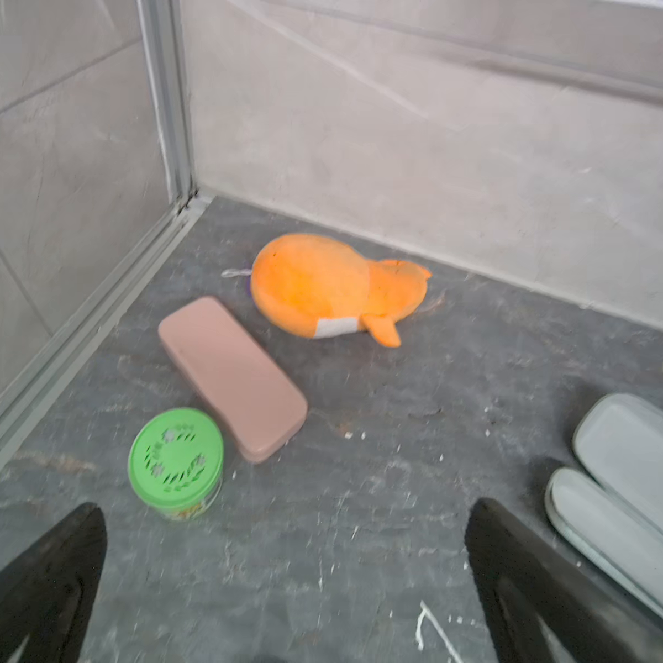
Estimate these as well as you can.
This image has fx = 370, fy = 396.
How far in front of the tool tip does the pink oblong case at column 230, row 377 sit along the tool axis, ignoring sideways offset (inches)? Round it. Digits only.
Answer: 9
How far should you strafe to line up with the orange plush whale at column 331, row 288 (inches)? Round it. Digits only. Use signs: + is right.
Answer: +2
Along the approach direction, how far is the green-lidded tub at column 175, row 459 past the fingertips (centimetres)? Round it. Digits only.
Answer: 14
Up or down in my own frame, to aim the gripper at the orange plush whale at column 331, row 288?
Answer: down
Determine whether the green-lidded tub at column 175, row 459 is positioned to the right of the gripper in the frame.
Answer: no
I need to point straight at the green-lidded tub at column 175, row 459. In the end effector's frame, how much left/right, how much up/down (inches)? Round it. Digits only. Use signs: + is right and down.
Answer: (-3, +5)
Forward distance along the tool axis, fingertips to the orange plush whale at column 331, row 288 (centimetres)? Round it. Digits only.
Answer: 27
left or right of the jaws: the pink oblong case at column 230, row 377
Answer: left
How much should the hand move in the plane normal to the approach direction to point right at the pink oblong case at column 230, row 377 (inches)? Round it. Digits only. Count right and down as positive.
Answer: (-2, +4)
